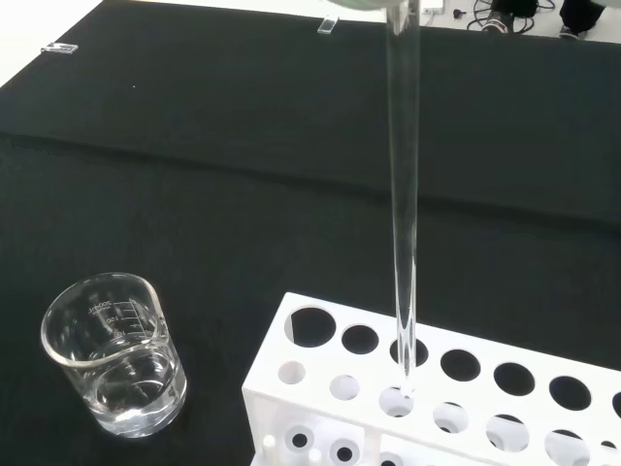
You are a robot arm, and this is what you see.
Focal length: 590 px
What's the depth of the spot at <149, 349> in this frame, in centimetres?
Looks like 34.8 centimetres.
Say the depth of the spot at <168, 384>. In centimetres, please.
It's about 39.3 centimetres away.
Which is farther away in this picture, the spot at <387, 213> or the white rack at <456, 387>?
The spot at <387, 213>, it's more distant.
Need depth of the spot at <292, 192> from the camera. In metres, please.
Estimated at 0.578 metres.
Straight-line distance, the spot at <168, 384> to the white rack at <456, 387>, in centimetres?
Somewhere around 18.7 centimetres.
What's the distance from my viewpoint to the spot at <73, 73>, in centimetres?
Roughly 75.8 centimetres.
